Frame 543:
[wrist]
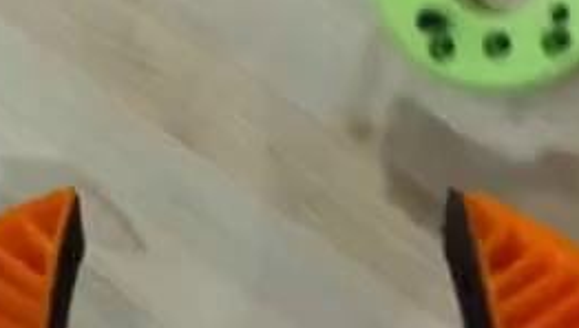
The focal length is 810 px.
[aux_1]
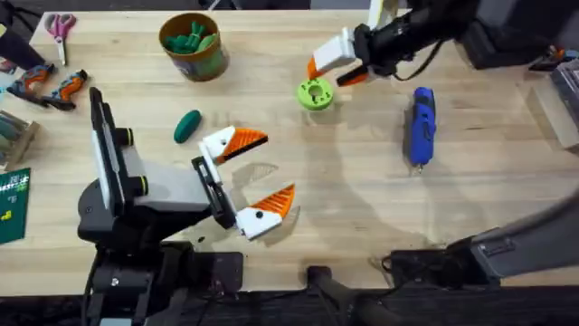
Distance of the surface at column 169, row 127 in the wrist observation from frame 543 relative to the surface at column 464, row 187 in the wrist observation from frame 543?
14.4 centimeters
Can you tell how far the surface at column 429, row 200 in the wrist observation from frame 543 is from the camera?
31.6 centimeters
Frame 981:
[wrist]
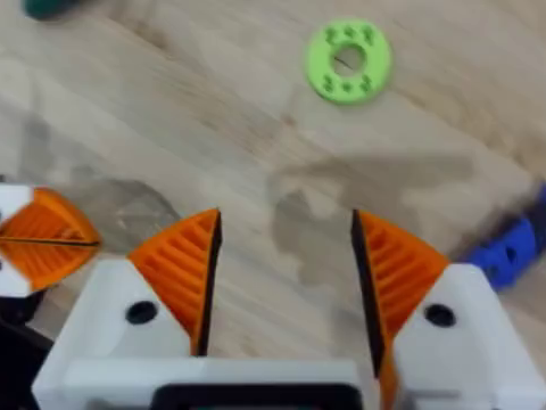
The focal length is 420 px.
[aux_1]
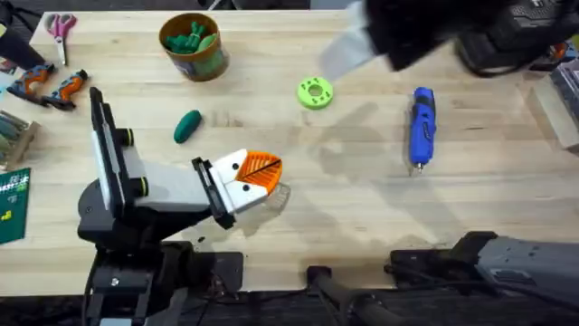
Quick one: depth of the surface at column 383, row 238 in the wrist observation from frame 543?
32.9 centimeters
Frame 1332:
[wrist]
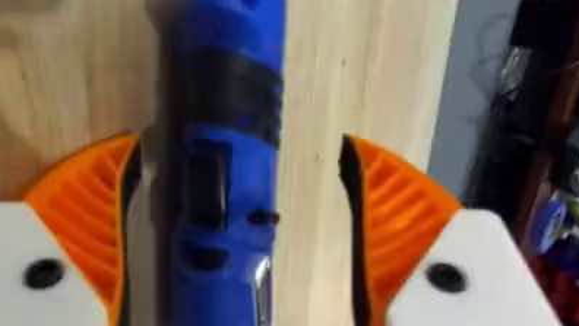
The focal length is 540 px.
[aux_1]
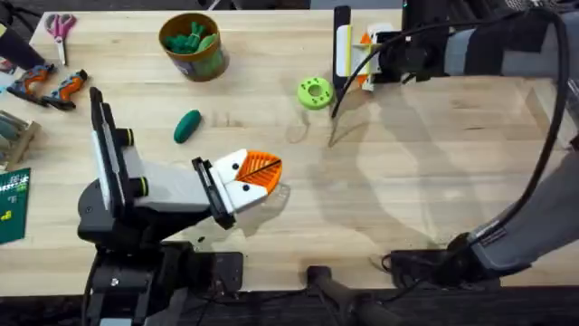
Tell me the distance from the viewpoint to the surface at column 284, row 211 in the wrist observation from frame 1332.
29.3 centimeters
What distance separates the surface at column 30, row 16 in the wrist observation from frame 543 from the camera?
41.8 centimeters
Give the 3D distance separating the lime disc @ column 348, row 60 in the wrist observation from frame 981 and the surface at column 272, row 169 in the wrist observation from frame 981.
14.5 centimeters
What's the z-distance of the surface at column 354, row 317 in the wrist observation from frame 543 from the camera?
34.0 centimeters
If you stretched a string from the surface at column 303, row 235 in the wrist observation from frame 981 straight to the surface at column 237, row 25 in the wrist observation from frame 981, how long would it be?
24.5 centimeters
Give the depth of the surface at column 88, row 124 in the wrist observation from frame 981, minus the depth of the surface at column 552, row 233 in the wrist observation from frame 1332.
-79.4 centimeters
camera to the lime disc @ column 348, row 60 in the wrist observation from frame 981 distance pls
44.9 centimeters
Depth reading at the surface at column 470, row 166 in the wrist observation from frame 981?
45.0 centimeters
